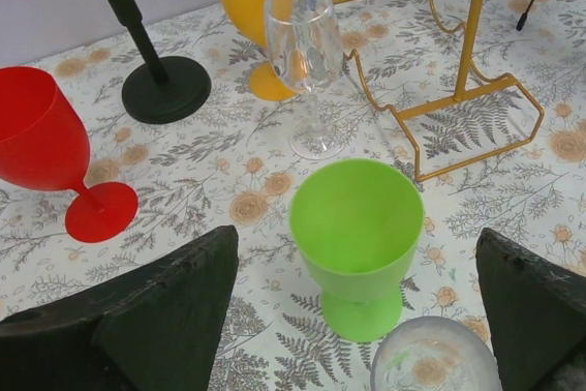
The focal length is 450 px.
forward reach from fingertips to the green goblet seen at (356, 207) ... 115 mm
